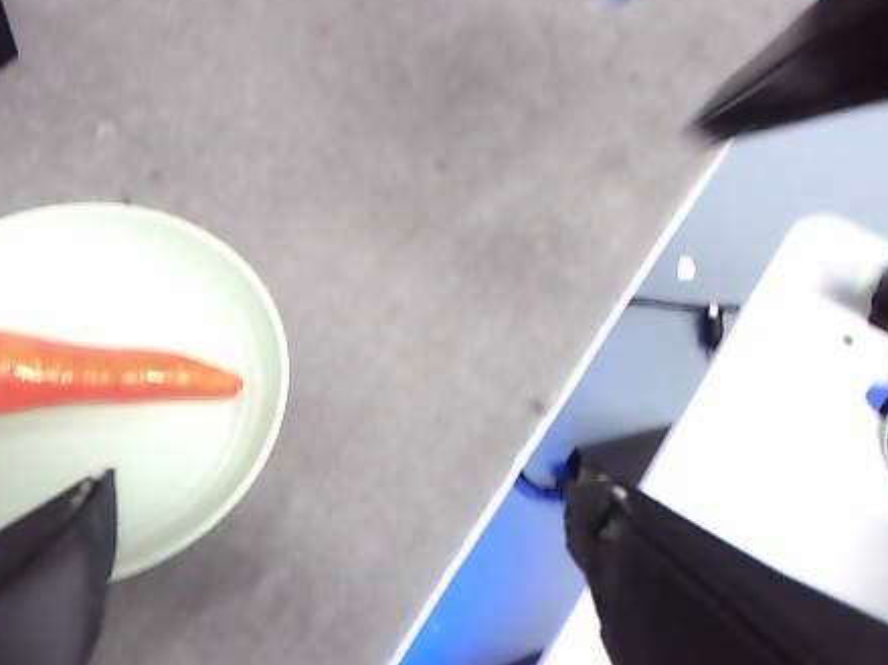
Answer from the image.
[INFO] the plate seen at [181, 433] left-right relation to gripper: left
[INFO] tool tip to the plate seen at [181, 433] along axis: 0.273 m
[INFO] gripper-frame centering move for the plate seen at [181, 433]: 0.079 m left, 0.136 m down
